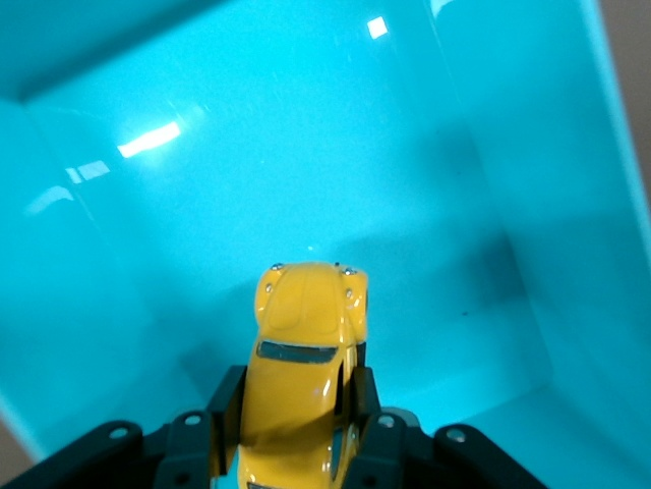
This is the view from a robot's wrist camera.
**Question:** Check if the car at (303, 367) is closer to camera than the point at (143, 425). Answer yes or no.
**Answer:** yes

**Question:** Does the point at (172, 314) sit beyond the 0.1 metres mark from the camera? Answer yes or no.
**Answer:** yes

**Question:** What is the distance between the camera and the point at (46, 45)?
**Answer:** ~0.177 metres

**Question:** What is the distance between the car at (303, 367) and the point at (192, 154), measured point to point?
**Answer:** ~0.145 metres

**Question:** distance camera the point at (307, 147)
**Answer:** ~0.226 metres

